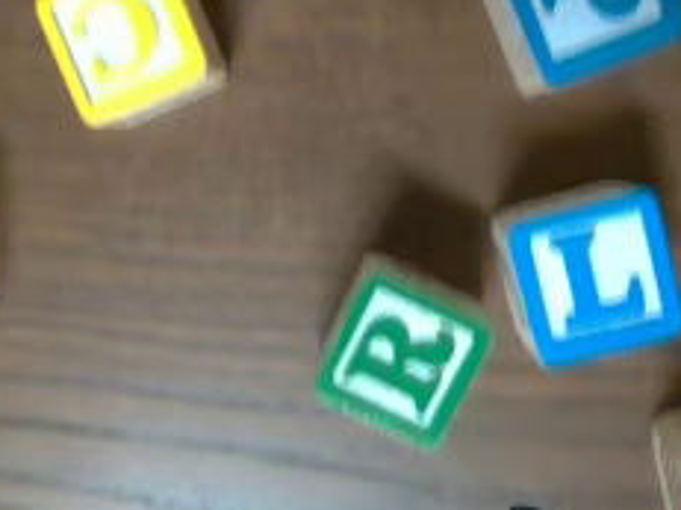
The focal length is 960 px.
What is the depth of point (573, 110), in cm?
21.9
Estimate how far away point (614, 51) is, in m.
0.188
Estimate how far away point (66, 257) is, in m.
0.239
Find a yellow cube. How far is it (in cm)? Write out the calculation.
Location: (122, 19)
Edges: (59, 67), (200, 6)
Size in the image = √((200 - 59)² + (67 - 6)²) = 154 px
True size ≈ 3.2 cm
Depth = focal length × true size / size in the image = 960 × 3.2 / 154 = 19.9 cm
